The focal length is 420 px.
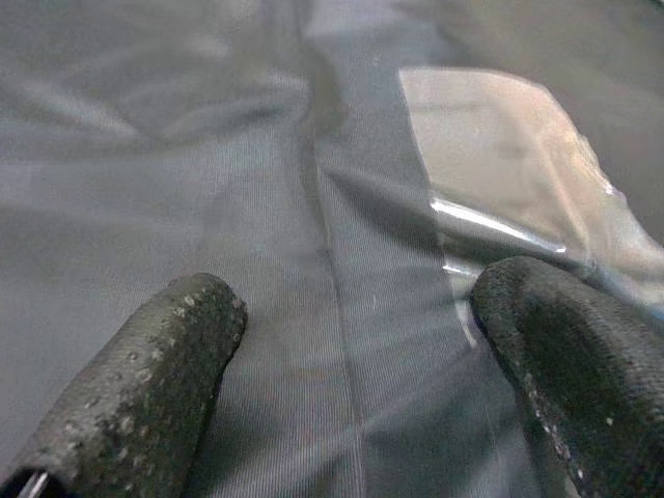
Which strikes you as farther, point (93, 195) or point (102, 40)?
point (102, 40)

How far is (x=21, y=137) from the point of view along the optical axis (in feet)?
0.412

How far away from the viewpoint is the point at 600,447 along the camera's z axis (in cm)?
6.6

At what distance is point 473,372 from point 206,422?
0.059m

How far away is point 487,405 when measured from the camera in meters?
0.092

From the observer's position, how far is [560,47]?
0.653ft

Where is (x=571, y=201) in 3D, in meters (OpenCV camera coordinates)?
(0.073, -0.014, 0.130)

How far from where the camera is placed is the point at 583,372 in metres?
0.069

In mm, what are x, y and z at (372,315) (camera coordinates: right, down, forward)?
(8, 15, 97)

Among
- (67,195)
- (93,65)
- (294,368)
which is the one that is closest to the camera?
(294,368)

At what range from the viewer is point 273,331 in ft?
0.326

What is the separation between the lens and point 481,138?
0.145m

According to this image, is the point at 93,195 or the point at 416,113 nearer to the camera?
the point at 93,195

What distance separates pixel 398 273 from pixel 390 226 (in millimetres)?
16

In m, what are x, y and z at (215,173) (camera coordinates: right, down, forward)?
(-0.037, -0.022, 0.127)

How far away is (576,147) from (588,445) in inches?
4.49

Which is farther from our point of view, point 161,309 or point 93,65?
point 93,65

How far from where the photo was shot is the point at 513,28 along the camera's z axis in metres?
0.203

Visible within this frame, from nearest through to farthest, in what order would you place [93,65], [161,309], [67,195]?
[161,309]
[67,195]
[93,65]

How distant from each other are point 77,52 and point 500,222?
15.6cm

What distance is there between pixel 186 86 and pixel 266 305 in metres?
0.090

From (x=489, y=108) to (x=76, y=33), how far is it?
0.157 metres

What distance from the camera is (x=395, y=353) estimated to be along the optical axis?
9.9cm
